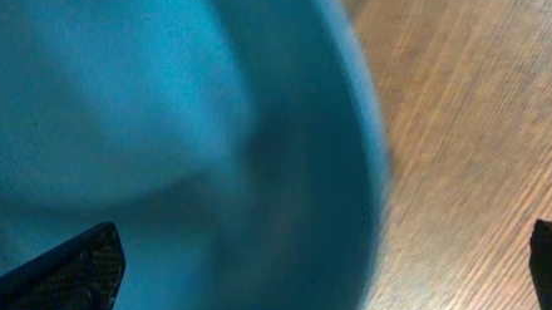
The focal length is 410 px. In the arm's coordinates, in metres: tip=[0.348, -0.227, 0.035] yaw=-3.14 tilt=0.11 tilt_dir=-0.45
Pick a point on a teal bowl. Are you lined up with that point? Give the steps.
Teal bowl: pixel (149, 102)
Going straight down, the gripper lands at: (330, 152)
Offset right in the image ≈ -0.060 m
Offset up in the image ≈ 0.016 m
Image right, in the arm's axes = (cos(yaw), sin(yaw)) = (cos(-3.14), sin(-3.14)) = (-1.000, -0.002)
Image up, in the arm's axes = (-sin(yaw), cos(yaw)) = (0.002, -1.000)
Move = offset right * image right + offset up * image up = -0.060 * (-1.000, -0.002) + 0.016 * (0.002, -1.000) = (0.060, -0.016) m
New position = tip + move = (0.348, -0.227) + (0.060, -0.016) = (0.408, -0.243) m
Length of the move = sqrt(0.060^2 + (-0.016)^2) = 0.062 m
Lined up (within 0.02 m)? 0.062 >= 0.02, so no
